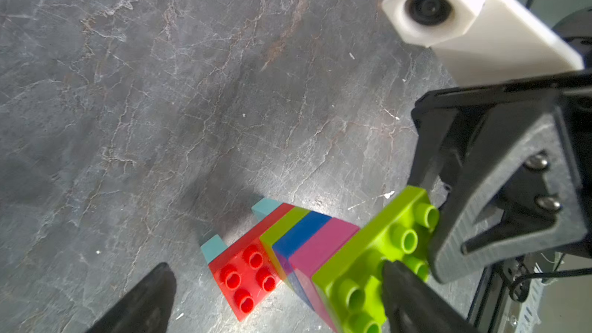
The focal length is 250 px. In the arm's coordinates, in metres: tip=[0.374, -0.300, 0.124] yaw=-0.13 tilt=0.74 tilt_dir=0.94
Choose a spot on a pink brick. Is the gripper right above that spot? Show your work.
Pink brick: pixel (313, 251)
Spot straight below the gripper: (218, 220)
Offset right in the picture ≈ 0.027 m
Offset up in the picture ≈ -0.001 m
Picture right, in the arm's axes = (cos(yaw), sin(yaw)) = (cos(-0.13), sin(-0.13)) = (0.992, -0.130)
Picture up, in the arm's axes = (-sin(yaw), cos(yaw)) = (0.130, 0.992)
Move = offset right * picture right + offset up * picture up = 0.027 * (0.992, -0.130) + (-0.001) * (0.130, 0.992) = (0.027, -0.005) m
New position = tip + move = (0.374, -0.300) + (0.027, -0.005) = (0.401, -0.305) m
Distance to move = sqrt(0.027^2 + (-0.005)^2) = 0.027 m
Lined up (within 0.02 m)? 0.027 >= 0.02, so no
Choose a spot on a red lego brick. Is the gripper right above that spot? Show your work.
Red lego brick: pixel (243, 271)
Spot straight below the gripper: (218, 220)
Offset right in the picture ≈ 0.007 m
Offset up in the picture ≈ -0.022 m
Picture right, in the arm's axes = (cos(yaw), sin(yaw)) = (cos(-0.13), sin(-0.13)) = (0.992, -0.130)
Picture up, in the arm's axes = (-sin(yaw), cos(yaw)) = (0.130, 0.992)
Move = offset right * picture right + offset up * picture up = 0.007 * (0.992, -0.130) + (-0.022) * (0.130, 0.992) = (0.004, -0.023) m
New position = tip + move = (0.374, -0.300) + (0.004, -0.023) = (0.378, -0.323) m
Distance to move = sqrt(0.004^2 + (-0.023)^2) = 0.023 m
Lined up (within 0.02 m)? 0.023 >= 0.02, so no
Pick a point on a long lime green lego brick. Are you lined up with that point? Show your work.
Long lime green lego brick: pixel (394, 237)
Spot straight below the gripper: (218, 220)
Offset right in the picture ≈ 0.050 m
Offset up in the picture ≈ 0.009 m (as if seen from straight overhead; perspective puts the point's pixel below the landing spot)
Picture right, in the arm's axes = (cos(yaw), sin(yaw)) = (cos(-0.13), sin(-0.13)) = (0.992, -0.130)
Picture up, in the arm's axes = (-sin(yaw), cos(yaw)) = (0.130, 0.992)
Move = offset right * picture right + offset up * picture up = 0.050 * (0.992, -0.130) + 0.009 * (0.130, 0.992) = (0.051, 0.002) m
New position = tip + move = (0.374, -0.300) + (0.051, 0.002) = (0.425, -0.298) m
Distance to move = sqrt(0.051^2 + 0.002^2) = 0.051 m
Lined up (within 0.02 m)? 0.051 >= 0.02, so no
